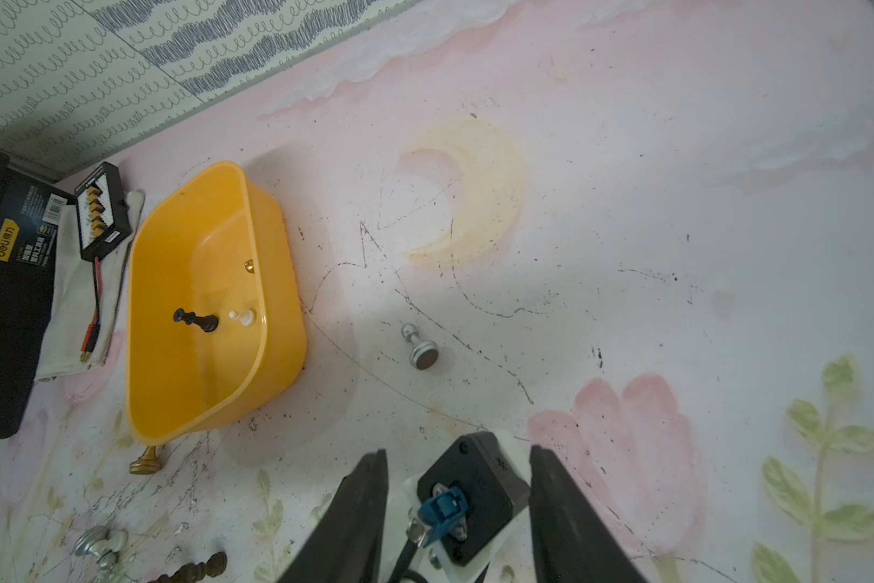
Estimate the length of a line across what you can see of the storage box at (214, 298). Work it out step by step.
Physical size ≈ 17.2 cm
Edges: (127, 315), (295, 283)
Apparent size = √((295 - 127)² + (315 - 283)²) = 171 px
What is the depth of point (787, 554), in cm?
20.0
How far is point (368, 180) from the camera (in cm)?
39.4
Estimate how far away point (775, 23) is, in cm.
29.1
